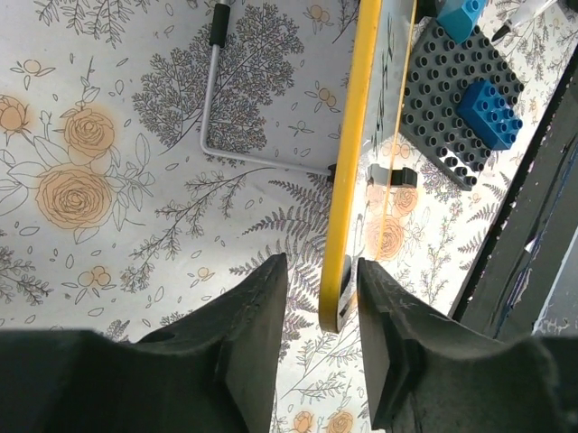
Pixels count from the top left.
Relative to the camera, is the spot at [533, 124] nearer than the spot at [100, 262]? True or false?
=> false
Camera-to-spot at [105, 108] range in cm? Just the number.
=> 25.0
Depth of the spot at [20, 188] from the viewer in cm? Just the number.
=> 23.9
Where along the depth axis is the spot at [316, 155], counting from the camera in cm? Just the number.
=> 30.7
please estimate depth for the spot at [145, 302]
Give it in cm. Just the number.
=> 27.1
